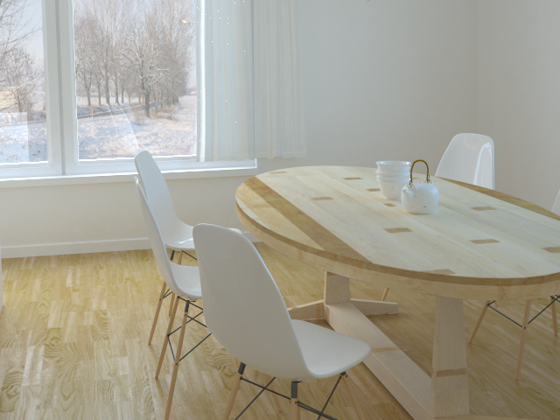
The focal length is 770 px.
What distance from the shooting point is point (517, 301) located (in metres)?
4.40

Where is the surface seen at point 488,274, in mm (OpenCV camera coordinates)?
(599, 180, 2340)

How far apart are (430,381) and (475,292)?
36.9 inches

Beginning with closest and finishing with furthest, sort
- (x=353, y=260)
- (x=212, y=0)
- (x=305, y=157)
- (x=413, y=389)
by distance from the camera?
(x=353, y=260) < (x=413, y=389) < (x=212, y=0) < (x=305, y=157)

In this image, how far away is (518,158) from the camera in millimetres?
5437

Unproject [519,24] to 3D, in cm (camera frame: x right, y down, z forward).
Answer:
(161, -125, 525)

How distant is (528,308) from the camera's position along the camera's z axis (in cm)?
343

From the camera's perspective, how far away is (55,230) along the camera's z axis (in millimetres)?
5311

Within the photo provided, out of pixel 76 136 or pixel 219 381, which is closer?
pixel 219 381

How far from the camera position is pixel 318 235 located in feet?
9.19

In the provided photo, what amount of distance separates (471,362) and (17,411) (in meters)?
1.93

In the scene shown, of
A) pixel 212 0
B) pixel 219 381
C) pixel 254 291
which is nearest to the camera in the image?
pixel 254 291

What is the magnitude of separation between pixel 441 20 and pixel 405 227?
126 inches

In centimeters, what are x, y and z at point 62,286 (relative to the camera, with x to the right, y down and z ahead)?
(-130, 46, 464)

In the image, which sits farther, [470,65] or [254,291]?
[470,65]

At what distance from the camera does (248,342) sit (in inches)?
89.9

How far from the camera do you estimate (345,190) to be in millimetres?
3656

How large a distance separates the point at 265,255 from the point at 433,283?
9.91ft

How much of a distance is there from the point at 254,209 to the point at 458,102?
3.08 metres

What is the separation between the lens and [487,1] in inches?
221

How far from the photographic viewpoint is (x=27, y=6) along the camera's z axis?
5048mm

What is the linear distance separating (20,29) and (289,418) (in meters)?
3.36

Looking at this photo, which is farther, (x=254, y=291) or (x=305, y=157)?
(x=305, y=157)
